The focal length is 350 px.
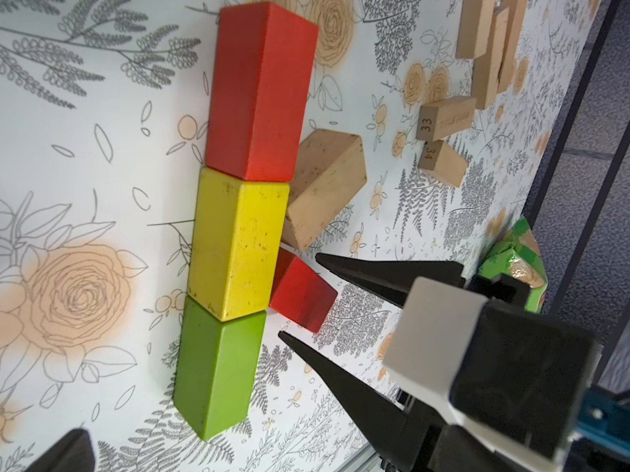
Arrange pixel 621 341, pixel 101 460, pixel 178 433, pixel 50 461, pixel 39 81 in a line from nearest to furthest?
1. pixel 50 461
2. pixel 39 81
3. pixel 101 460
4. pixel 178 433
5. pixel 621 341

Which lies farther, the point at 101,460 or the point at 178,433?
the point at 178,433

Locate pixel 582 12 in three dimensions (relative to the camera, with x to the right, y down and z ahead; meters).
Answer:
(0.370, -0.296, 0.576)

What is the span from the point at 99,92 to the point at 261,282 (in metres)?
0.10

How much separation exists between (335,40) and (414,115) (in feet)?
0.37

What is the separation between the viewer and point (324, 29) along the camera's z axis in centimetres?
18.9

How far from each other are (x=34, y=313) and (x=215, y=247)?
0.07m

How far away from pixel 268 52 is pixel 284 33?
0.01 m

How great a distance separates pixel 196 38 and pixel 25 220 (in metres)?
0.09

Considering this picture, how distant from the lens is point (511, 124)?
1.615 feet

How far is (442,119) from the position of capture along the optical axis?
297 mm

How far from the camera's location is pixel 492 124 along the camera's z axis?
0.44 metres

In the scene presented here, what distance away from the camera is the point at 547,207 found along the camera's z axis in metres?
0.77

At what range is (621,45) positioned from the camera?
702 mm

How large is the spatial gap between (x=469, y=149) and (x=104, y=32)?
37.4cm

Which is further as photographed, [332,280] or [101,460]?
[332,280]

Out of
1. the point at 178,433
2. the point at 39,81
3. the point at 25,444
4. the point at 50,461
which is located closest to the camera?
the point at 50,461

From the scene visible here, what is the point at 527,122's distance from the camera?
54.7cm

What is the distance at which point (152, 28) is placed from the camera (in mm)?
121

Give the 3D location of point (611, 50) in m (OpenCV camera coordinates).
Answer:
(0.501, -0.300, 0.710)

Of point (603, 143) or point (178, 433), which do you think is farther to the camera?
point (603, 143)

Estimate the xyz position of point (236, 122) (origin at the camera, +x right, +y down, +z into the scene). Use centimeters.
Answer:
(-3.2, -4.2, 13.8)

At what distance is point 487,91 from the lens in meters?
0.35
